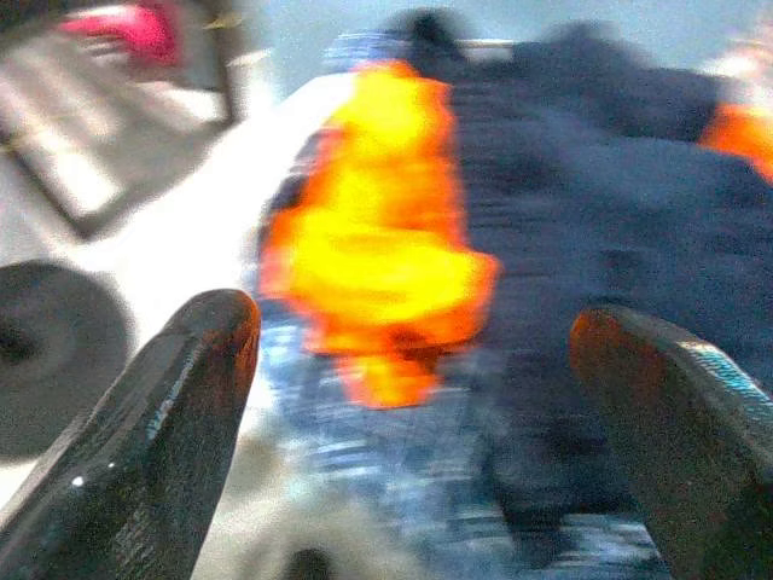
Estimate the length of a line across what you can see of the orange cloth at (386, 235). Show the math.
Actual span ≈ 9.3 cm
Edge pixels: (301, 189), (492, 293)
Span in pixels = √((492 − 301)² + (293 − 189)²) = 217 px
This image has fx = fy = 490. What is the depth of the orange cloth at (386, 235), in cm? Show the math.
Depth = focal length × actual span / span in pixels = 490 × 9.3 / 217 = 21.0 cm
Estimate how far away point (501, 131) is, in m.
0.236
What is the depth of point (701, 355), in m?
0.073
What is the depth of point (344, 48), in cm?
26.6
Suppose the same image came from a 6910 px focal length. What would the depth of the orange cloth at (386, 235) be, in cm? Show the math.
Depth = focal length × actual span / span in pixels = 6910 × 9.3 / 217 = 296.1 cm
